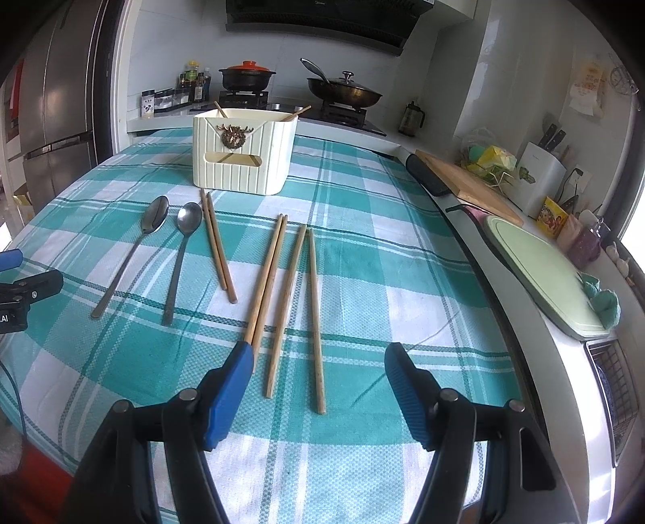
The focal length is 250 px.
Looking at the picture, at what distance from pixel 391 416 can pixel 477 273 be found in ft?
0.975

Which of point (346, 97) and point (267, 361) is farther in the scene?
point (346, 97)

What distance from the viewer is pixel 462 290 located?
0.308m

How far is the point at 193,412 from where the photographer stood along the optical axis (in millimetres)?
64

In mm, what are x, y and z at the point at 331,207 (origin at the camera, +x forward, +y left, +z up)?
(395, -22, 117)

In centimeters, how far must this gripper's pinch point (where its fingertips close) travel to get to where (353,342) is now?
9.8

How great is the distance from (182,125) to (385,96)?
1.018 meters

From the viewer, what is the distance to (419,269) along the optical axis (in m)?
0.319

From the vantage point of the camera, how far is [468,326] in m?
0.260

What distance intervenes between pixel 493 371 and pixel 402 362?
0.214 m

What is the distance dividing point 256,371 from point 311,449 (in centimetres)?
7.4

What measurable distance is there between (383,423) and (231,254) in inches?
9.16

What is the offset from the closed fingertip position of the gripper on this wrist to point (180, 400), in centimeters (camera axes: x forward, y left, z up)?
(-6.3, 4.7, -0.4)

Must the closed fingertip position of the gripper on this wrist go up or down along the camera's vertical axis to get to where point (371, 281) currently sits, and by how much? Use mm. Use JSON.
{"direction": "up", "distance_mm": 33}

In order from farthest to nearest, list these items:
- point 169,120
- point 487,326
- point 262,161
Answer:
point 169,120 > point 262,161 > point 487,326

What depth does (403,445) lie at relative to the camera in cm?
15.3

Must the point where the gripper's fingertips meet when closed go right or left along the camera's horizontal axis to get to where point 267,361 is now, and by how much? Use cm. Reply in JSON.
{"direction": "left", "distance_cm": 4.1}

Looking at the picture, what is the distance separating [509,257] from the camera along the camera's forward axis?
0.264 m

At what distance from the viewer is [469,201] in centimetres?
40.9

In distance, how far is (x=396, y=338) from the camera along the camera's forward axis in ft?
0.758

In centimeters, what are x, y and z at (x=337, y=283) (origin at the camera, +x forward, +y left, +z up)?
(27.0, -2.1, -0.5)

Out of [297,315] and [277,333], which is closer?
[277,333]

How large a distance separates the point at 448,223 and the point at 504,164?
0.449 m

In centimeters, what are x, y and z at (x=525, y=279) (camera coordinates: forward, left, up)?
(23.5, -26.6, -0.1)

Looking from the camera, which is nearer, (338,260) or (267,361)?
(267,361)

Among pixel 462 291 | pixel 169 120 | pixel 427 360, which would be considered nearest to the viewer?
pixel 427 360

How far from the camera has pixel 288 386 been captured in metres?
0.178
